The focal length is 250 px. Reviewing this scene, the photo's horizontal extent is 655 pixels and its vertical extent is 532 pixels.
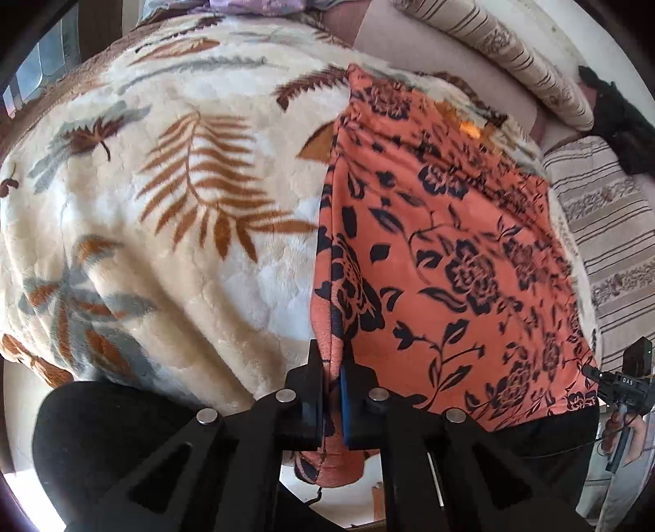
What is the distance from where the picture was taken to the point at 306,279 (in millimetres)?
155

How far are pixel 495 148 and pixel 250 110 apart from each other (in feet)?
1.491

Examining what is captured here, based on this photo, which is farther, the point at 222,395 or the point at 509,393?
the point at 509,393

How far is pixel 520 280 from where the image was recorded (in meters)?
0.219

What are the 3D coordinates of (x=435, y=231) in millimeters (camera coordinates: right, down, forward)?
(95, -44, 202)

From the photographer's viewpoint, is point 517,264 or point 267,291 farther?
point 517,264

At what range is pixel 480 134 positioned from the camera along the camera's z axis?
1.182 feet

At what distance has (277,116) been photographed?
0.690 ft

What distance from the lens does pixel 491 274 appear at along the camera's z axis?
0.675 feet

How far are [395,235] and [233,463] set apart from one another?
17.5 centimetres

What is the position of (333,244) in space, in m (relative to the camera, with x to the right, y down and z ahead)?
(0.004, -0.021, 0.147)

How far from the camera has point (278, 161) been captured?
184 millimetres

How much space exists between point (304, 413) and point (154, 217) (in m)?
0.143

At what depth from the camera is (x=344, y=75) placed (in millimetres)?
296

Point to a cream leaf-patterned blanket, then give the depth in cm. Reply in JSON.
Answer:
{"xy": [172, 196], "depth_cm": 13.7}

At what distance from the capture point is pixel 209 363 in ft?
0.388

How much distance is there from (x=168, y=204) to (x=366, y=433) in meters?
0.164

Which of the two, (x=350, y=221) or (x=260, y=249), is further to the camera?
(x=350, y=221)
